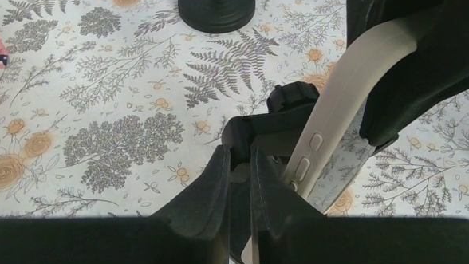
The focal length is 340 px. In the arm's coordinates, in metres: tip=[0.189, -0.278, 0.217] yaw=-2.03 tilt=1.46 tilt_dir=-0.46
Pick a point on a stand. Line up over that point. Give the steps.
Stand: pixel (217, 0)
Where the gripper would land: (234, 253)
Error right in the image ~ -0.034 m
Error up in the image ~ 0.332 m
Image right, in the arm's axes = (cos(yaw), sin(yaw)) = (cos(-2.03), sin(-2.03)) = (-0.443, -0.896)
Image up, in the arm's axes = (-sin(yaw), cos(yaw)) = (0.896, -0.443)
Move = error right * image right + error up * image up = -0.034 * (-0.443, -0.896) + 0.332 * (0.896, -0.443) = (0.313, -0.117) m
Target = tip + move = (0.189, -0.278) + (0.313, -0.117) = (0.502, -0.395) m
Distance to move = sqrt(0.313**2 + (-0.117)**2) = 0.334 m
Lined up before the move (within 0.02 m)? 0.334 >= 0.02, so no
